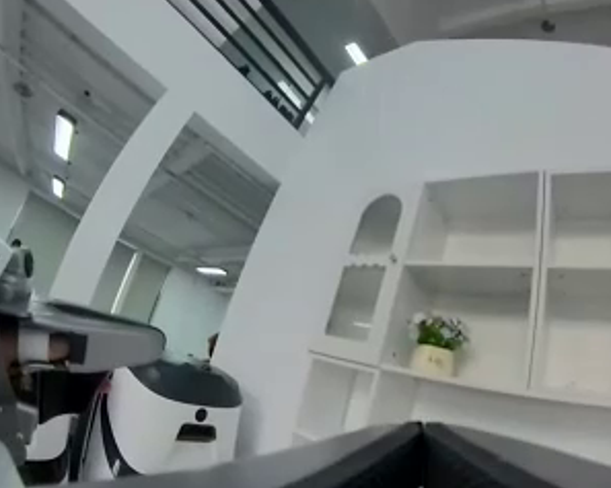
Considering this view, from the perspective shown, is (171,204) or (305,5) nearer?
(305,5)

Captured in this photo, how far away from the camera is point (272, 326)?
5.263ft

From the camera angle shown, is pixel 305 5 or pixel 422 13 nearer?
pixel 305 5

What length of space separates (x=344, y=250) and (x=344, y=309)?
22.6cm

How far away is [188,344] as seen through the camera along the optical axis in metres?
5.883

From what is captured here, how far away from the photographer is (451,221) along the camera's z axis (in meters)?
1.091

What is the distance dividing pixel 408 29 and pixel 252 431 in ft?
15.817

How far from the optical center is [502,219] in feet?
3.106

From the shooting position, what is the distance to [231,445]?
1.219m

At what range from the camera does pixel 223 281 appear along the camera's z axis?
605.4 cm

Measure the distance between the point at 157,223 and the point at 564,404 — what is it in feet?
16.994

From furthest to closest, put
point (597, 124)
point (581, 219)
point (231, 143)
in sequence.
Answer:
point (231, 143), point (597, 124), point (581, 219)

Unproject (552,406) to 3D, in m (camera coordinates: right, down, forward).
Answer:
(0.635, 0.454, 0.586)

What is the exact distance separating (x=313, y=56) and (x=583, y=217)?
8.953 ft

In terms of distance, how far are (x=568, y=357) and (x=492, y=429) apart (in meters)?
0.312

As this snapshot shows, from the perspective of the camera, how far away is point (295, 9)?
2970 mm

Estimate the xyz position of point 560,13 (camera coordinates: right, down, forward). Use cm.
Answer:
(314.0, -341.8, 279.4)

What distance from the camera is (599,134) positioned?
79.7cm

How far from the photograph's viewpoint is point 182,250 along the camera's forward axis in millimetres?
5942

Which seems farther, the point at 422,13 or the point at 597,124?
the point at 422,13

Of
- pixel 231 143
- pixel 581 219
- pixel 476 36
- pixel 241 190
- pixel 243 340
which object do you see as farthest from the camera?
pixel 476 36

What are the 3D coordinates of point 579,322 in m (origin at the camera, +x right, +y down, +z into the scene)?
(0.750, 0.221, 0.620)

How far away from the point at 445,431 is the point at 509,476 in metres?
0.033
